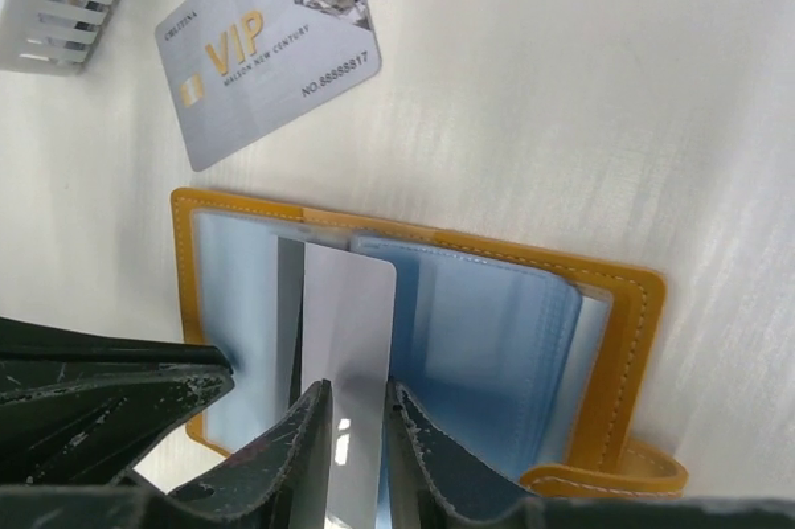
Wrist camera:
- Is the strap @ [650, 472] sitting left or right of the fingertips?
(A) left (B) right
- B
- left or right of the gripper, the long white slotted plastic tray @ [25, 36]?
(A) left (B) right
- A
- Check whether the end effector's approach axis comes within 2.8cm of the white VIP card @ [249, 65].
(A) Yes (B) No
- B
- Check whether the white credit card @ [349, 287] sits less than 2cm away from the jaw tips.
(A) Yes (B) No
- B
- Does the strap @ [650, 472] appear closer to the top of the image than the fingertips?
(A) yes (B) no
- B
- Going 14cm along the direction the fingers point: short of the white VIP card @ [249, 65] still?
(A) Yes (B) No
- B
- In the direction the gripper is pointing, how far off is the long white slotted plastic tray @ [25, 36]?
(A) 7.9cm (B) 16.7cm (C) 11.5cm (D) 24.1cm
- C
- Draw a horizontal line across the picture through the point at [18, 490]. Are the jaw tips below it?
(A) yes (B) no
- B
